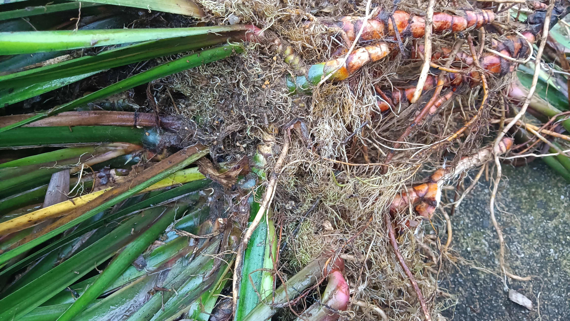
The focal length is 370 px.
1. Test: the curly dried root at pixel (411, 24) width greater than 6 centimetres? (Y/N)
N.
